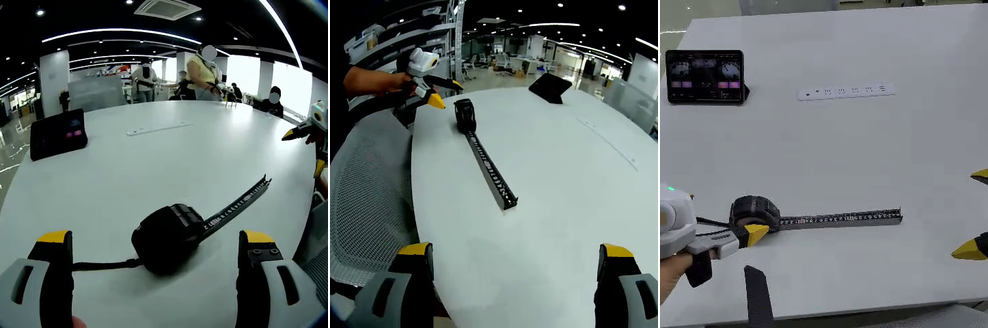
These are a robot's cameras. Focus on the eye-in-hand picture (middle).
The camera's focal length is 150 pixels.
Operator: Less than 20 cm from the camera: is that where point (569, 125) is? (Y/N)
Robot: N.
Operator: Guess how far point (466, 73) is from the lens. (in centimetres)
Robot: About 408.2 cm.
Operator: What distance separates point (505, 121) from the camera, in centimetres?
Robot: About 43.9 cm.
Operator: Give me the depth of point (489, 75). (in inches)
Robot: About 159.0 in.
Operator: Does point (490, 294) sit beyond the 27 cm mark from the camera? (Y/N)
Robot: N.
